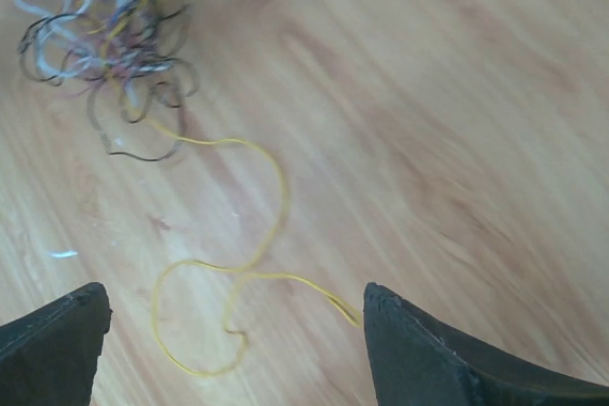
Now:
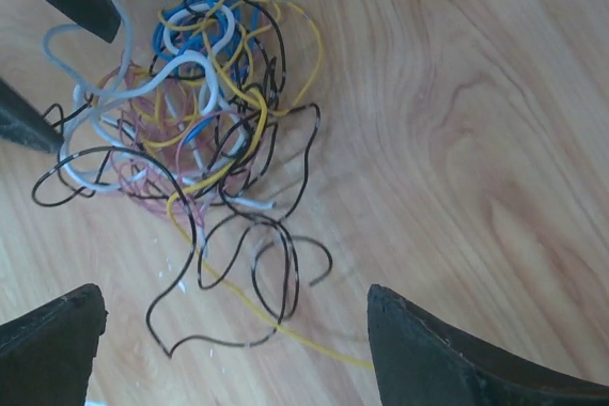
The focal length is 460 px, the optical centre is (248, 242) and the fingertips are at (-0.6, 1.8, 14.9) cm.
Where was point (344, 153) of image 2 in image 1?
[199, 17]
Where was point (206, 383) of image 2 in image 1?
[140, 203]
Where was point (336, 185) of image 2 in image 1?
[197, 34]
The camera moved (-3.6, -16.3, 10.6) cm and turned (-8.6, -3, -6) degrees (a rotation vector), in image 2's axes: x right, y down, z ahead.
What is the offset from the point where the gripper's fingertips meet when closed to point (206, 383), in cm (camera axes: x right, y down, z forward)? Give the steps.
Match in image 1: (140, 203)
Lens distortion: small
Without the rotation = (140, 203) rotated by (8.6, 3, 6) degrees = (171, 123)
Disparity in y = 123 − 383 = -260 px
Pixels from centre = 123 − 242 = -119 px
Depth = (focal length × move down − pixels from centre × move ahead) / disparity = (460 × (-16.3) − (-119) × 10.6) / (-260) = (-7498 − (-1261.4)) / (-260) = -6236.6 / (-260) = 24.0 cm
Right of the camera = (x − centre x) × depth / focal length = (206 − 248) × 24.0 / 460 = -2.2 cm
Down from the camera = (y − centre y) × depth / focal length = (383 − 242) × 24.0 / 460 = 7.4 cm
From the fingertips = (right, down, depth) − fingertips = (-2.2, 7.4, 24.0) − (-0.6, 1.8, 14.9) = (-1.6, 5.6, 9.1) cm
Between the fingers? no
